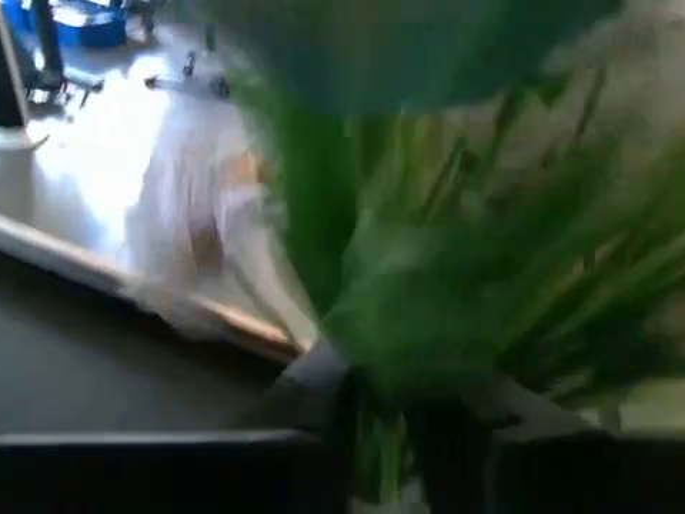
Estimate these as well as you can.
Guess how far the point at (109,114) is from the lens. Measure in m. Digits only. 2.59
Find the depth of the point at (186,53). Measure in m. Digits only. 3.63
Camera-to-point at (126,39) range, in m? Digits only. 3.67
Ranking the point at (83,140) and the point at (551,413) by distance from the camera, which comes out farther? point at (83,140)
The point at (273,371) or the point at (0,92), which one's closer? point at (273,371)
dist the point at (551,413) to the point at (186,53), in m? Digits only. 4.12
